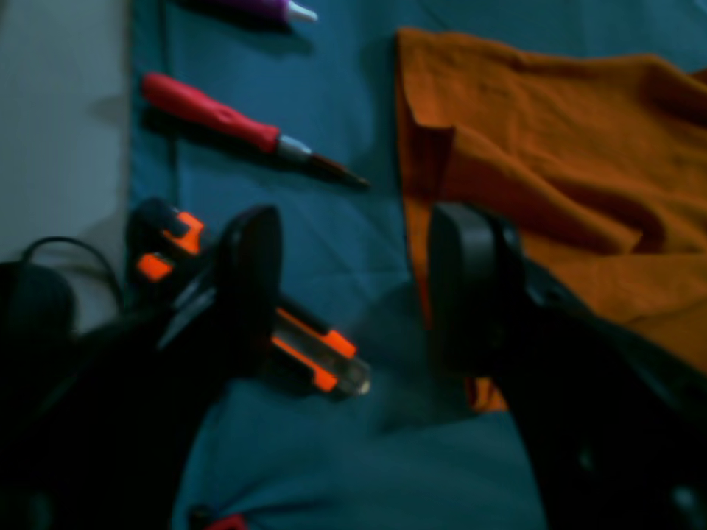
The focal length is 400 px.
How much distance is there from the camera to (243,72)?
25.5cm

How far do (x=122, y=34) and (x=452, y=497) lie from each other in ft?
1.123

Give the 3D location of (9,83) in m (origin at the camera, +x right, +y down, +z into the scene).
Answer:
(-0.202, -0.107, 0.241)

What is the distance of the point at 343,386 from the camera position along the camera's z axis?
0.738ft

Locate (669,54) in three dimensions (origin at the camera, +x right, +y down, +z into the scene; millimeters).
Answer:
(236, -157, 288)

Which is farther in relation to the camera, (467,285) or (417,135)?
(417,135)

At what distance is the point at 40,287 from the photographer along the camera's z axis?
0.210 meters

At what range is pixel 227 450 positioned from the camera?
0.721ft

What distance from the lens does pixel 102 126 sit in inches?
9.53

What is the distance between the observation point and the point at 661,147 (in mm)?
273

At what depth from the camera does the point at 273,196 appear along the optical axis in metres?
0.245

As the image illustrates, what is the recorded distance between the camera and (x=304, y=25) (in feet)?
0.864

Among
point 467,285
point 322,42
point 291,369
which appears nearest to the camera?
point 467,285

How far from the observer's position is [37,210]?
0.232 meters

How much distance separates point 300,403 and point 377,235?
4.28 inches

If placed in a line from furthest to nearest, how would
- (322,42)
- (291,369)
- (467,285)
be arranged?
(322,42), (291,369), (467,285)

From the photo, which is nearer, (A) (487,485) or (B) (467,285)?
(B) (467,285)

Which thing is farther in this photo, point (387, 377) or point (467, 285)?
point (387, 377)

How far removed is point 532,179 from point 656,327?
131mm

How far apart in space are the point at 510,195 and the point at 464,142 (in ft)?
0.146

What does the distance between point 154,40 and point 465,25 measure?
0.203 metres

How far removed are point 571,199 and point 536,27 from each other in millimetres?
127

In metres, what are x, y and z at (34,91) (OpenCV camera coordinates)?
(-0.188, -0.102, 0.242)
